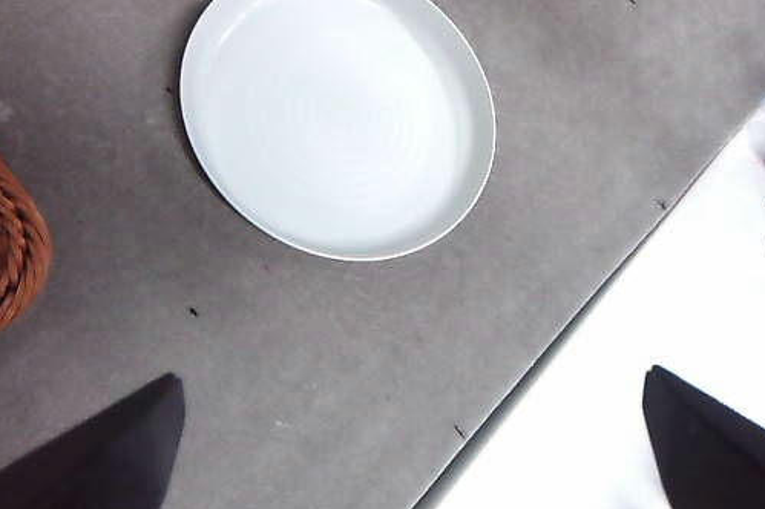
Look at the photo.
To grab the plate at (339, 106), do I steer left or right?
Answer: left
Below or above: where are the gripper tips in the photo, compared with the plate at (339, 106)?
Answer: below
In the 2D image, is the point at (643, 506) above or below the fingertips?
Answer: below
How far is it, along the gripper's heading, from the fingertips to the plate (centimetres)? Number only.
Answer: 30.7
